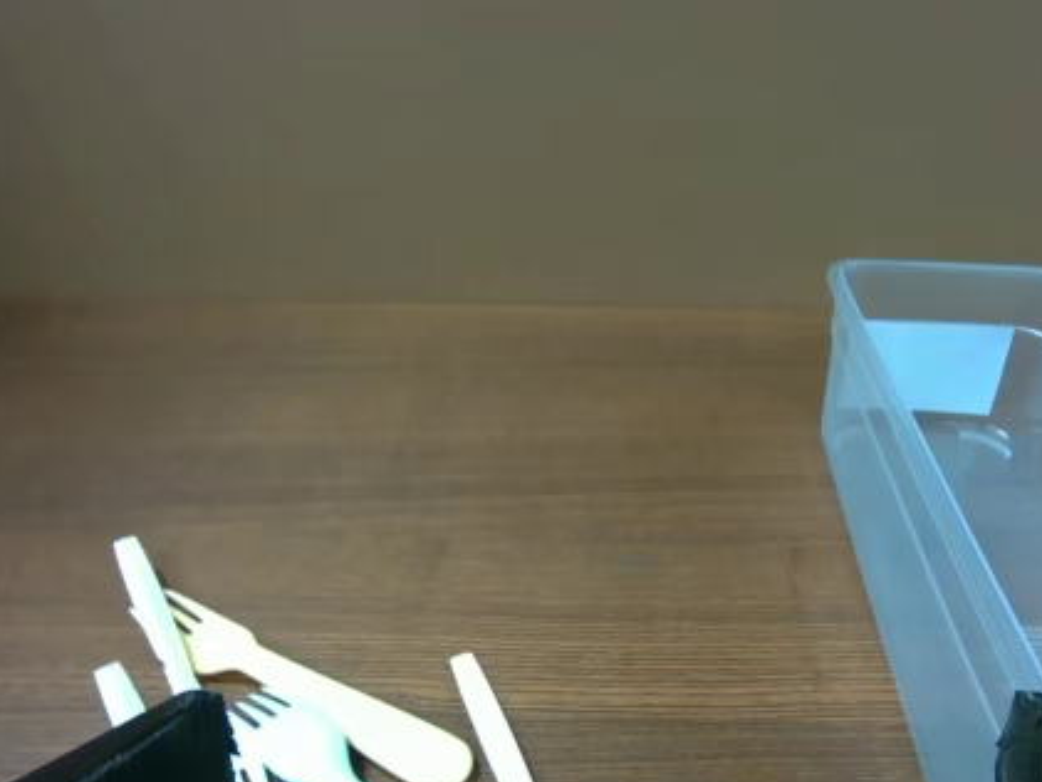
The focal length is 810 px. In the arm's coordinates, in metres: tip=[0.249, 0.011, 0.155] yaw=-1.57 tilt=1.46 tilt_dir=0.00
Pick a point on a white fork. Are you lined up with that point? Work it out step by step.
White fork: at (303, 746)
Where the gripper would land if it went straight down: below the picture
Gap right in the picture ≈ -0.102 m
Gap up in the picture ≈ 0.107 m
Picture right, in the arm's axes = (cos(yaw), sin(yaw)) = (cos(-1.57), sin(-1.57)) = (0.001, -1.000)
Picture up, in the arm's axes = (-sin(yaw), cos(yaw)) = (1.000, 0.001)
Move = gap right * picture right + gap up * picture up = -0.102 * (0.001, -1.000) + 0.107 * (1.000, 0.001) = (0.107, 0.102) m
Goal = tip + move = (0.249, 0.011) + (0.107, 0.102) = (0.356, 0.113) m
Length of the move = sqrt(0.107^2 + 0.102^2) = 0.148 m
Lined up (within 0.02 m)? 0.148 >= 0.02, so no
